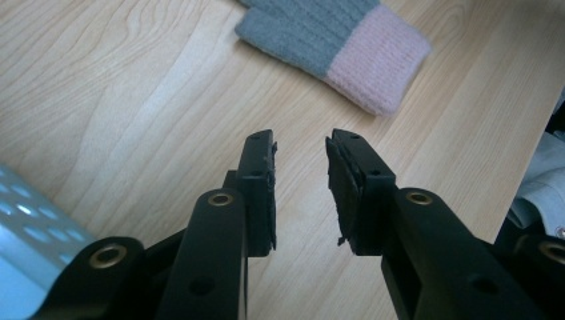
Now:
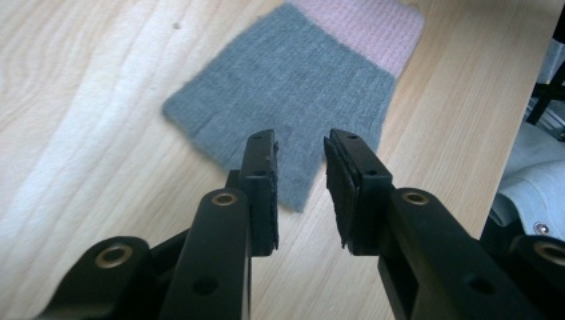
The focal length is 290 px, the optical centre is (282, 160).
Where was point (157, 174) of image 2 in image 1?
[245, 111]
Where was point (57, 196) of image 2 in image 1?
[169, 116]
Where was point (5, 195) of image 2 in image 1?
[132, 109]
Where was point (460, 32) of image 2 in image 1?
[498, 34]
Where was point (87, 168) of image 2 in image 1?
[192, 98]
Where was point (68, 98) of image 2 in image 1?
[182, 43]
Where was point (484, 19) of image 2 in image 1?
[520, 25]
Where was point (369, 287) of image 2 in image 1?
hidden
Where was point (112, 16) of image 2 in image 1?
out of view
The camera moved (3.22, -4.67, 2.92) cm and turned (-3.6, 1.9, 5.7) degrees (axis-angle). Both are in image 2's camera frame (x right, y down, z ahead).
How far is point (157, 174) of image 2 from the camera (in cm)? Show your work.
Match in image 1: (245, 111)
Lens distortion: small
With the camera's turn undone = (245, 111) rotated by (3.6, -1.9, -5.7) degrees = (229, 96)
Shift in y = 96 - 174 = -78 px
Pixels from centre = 96 - 160 = -64 px
Depth = (focal length · move down - pixels from centre · move ahead) / shift = (290 · (-4.67) - (-64) · 2.92) / (-78) = (-1354.3 - (-186.88)) / (-78) = -1167.42 / (-78) = 15.0 cm
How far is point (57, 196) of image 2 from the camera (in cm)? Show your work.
Match in image 1: (169, 116)
Lens distortion: small
With the camera's turn undone = (169, 116) rotated by (3.6, -1.9, -5.7) degrees = (152, 109)
Shift in x = 152 - 57 = 95 px
Pixels from centre = 152 - 282 = -130 px
Depth = (focal length · move right - pixels from centre · move ahead) / shift = (290 · 3.22 - (-130) · 2.92) / 95 = (933.8 - (-379.6)) / 95 = 1313.4 / 95 = 13.8 cm
